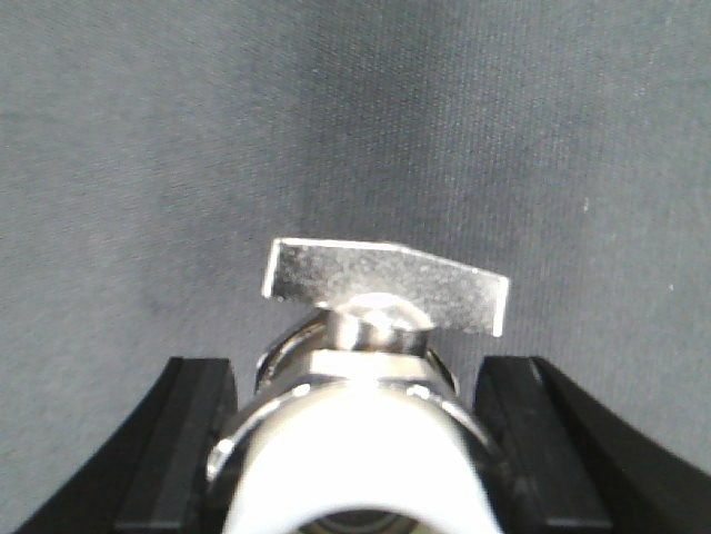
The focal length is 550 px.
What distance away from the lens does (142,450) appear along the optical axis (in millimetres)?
82

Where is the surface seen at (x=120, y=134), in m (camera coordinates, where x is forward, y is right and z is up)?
(0.231, -0.098, 0.048)

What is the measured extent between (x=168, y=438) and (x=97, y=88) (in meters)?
0.192

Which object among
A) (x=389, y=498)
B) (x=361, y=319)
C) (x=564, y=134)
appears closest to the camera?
(x=389, y=498)

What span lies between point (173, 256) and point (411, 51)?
0.131 meters

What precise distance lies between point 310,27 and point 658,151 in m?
0.152

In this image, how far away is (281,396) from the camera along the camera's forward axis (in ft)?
0.291

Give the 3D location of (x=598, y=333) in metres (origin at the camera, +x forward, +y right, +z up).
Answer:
(0.227, 0.100, -0.035)

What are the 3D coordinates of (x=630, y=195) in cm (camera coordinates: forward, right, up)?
(22.7, 11.3, 2.2)

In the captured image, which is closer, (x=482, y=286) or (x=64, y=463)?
(x=482, y=286)

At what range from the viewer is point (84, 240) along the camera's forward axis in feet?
0.762

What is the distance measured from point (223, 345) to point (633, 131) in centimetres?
19.1

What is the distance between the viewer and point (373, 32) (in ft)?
0.749

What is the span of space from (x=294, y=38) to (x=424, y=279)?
0.532 ft

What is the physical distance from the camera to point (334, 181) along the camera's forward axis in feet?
0.759

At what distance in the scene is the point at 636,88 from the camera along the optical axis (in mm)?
225

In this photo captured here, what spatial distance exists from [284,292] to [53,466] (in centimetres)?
19.4

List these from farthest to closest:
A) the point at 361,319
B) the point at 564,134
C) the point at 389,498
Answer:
the point at 564,134
the point at 361,319
the point at 389,498

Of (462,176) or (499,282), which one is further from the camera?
(462,176)

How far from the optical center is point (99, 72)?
230mm

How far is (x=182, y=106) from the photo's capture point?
231 mm

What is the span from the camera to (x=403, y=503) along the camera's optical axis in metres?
0.074

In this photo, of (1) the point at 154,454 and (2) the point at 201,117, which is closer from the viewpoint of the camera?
(1) the point at 154,454
